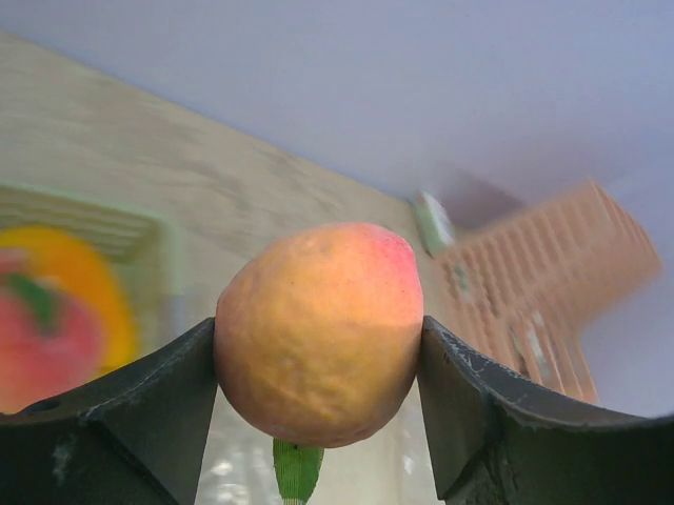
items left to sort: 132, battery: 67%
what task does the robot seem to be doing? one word Picking
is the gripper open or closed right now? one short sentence The gripper is closed around an object.
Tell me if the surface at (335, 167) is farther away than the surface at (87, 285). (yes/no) yes
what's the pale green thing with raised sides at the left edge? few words a light green bin
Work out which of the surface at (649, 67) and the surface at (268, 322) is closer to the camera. the surface at (268, 322)
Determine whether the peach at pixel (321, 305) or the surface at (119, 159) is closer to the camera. the peach at pixel (321, 305)
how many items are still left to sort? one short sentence There are 132 items left to sort.
